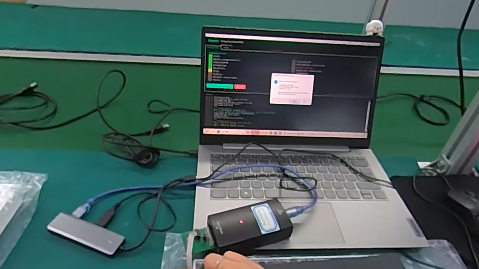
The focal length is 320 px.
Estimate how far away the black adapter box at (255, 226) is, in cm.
41.6
